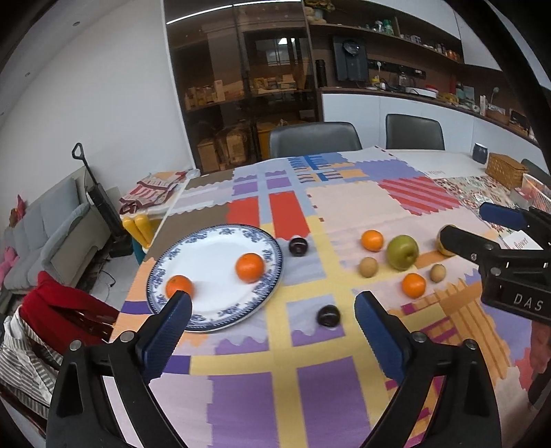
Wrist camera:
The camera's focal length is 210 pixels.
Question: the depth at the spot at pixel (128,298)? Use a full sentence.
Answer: The estimated depth of the spot at pixel (128,298) from the camera is 0.281m.

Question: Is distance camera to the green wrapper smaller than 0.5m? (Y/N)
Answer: The camera can't see the green wrapper from here.

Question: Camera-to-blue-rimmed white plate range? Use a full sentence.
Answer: The distance from the camera to the blue-rimmed white plate is 0.358m.

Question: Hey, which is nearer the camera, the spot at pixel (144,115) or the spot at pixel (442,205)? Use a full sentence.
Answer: Looking at the spot at pixel (144,115) and the spot at pixel (442,205), the camera sits closer to the spot at pixel (442,205).

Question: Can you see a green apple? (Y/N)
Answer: Y

